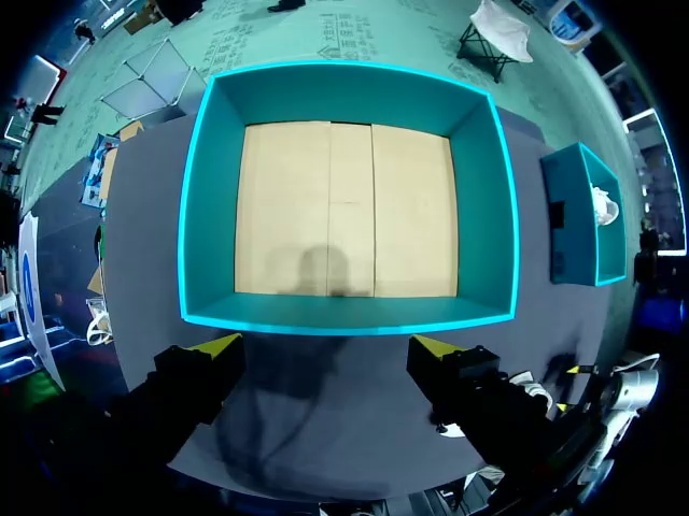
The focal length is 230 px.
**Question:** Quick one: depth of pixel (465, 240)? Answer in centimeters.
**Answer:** about 31.4 centimeters

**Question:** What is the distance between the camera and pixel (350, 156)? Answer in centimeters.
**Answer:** about 32.6 centimeters

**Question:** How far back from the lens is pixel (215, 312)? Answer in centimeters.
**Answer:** about 21.4 centimeters

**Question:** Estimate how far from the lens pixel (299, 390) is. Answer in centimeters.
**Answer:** about 33.7 centimeters

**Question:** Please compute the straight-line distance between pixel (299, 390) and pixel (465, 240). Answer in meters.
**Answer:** about 0.366 meters

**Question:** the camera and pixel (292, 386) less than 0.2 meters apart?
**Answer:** nope

